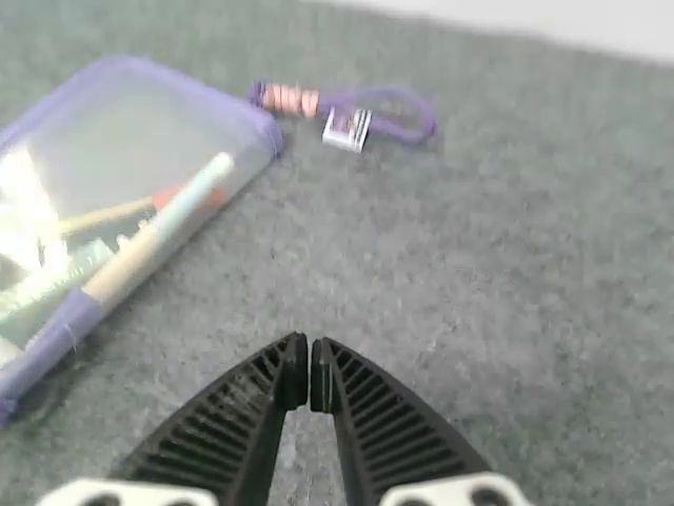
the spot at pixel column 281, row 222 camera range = 28.4 cm
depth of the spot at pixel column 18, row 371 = 21.5 cm
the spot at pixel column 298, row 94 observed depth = 34.2 cm
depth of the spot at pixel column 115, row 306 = 24.4 cm
